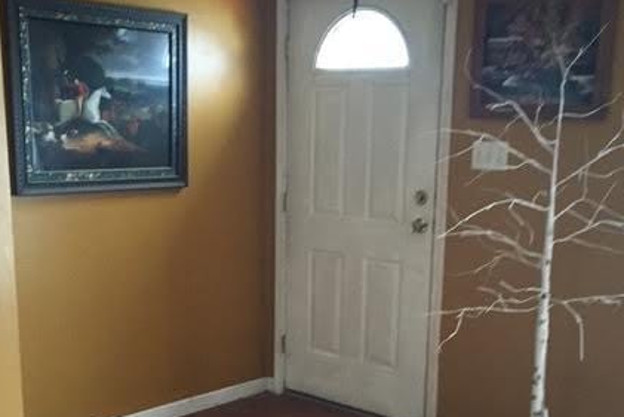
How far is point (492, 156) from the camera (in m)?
3.498
